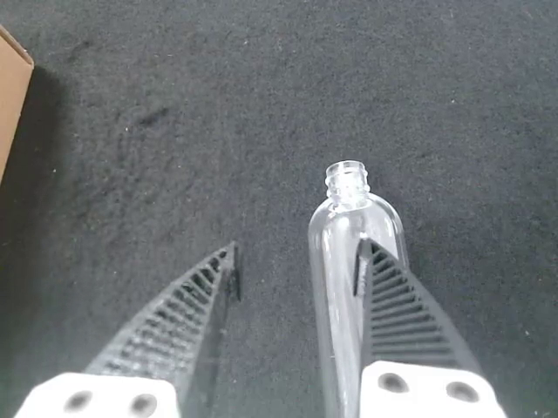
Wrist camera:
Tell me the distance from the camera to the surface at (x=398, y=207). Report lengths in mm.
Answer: Around 200 millimetres
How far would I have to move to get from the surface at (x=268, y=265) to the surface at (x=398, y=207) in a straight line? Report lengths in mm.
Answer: Around 72 millimetres
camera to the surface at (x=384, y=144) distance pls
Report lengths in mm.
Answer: Around 212 millimetres
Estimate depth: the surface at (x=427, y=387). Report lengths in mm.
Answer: Around 75 millimetres
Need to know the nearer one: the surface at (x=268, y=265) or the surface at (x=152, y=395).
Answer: The surface at (x=152, y=395)
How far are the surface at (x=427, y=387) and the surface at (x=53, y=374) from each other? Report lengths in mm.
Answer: Around 185 millimetres
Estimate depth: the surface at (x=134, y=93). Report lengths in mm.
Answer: Around 239 millimetres
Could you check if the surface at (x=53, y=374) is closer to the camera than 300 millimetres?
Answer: Yes
